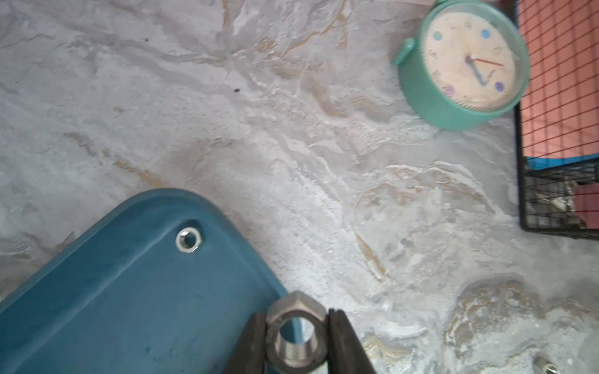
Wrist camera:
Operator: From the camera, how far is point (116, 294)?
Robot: Roughly 205 millimetres.
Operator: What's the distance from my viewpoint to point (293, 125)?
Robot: It's roughly 248 millimetres from the lens.
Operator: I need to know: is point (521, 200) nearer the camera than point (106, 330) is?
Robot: no
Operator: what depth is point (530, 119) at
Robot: Its depth is about 269 millimetres.
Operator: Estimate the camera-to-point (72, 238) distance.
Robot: Estimated at 210 millimetres.
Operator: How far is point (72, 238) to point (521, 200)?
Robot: 449 millimetres or so.
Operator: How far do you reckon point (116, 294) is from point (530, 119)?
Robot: approx 449 millimetres
